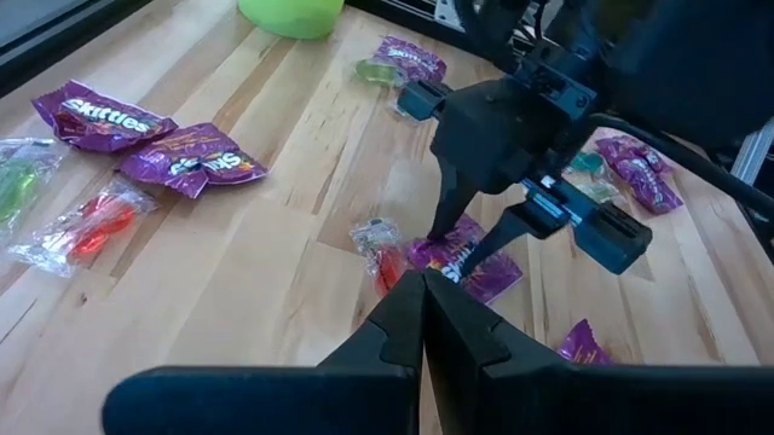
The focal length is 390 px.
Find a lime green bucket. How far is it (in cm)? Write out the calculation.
Pixel: (296, 18)
Edges: (250, 19), (335, 19)
Apparent size = 335 - 250 = 85 px
Real size ≈ 8.9 cm
Depth = focal length × real size / apparent size = 390 × 8.9 / 85 = 40.8 cm
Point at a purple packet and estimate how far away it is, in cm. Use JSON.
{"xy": [100, 125], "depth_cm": 26.7}
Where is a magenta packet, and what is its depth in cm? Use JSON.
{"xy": [578, 349], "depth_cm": 27.8}
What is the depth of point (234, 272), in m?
0.244
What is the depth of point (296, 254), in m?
0.265
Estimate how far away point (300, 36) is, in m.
0.423
